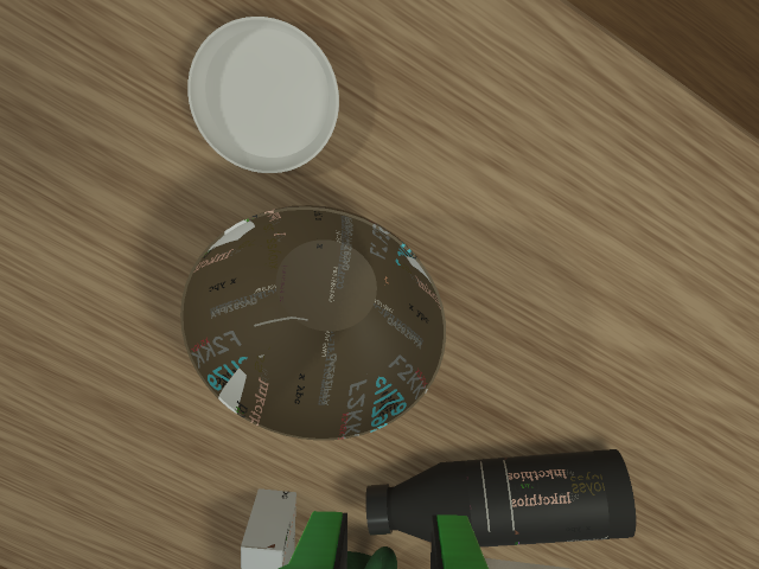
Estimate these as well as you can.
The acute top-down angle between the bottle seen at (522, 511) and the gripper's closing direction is 8°.
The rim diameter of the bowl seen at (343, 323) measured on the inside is 12.9 cm.
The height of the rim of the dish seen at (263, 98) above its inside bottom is 1.0 cm.
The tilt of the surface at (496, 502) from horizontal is 43°.
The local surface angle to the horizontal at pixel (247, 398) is 68°.
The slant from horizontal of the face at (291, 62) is 0°.
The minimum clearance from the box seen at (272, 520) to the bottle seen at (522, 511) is 5.3 cm.
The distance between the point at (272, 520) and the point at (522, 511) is 15.9 cm.
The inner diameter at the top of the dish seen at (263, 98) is 7.2 cm.
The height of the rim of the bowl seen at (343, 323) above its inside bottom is 5.4 cm.
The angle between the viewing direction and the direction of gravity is 25°.
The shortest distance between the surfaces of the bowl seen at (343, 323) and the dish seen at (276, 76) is 2.5 cm.
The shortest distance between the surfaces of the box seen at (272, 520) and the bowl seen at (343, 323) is 9.3 cm.
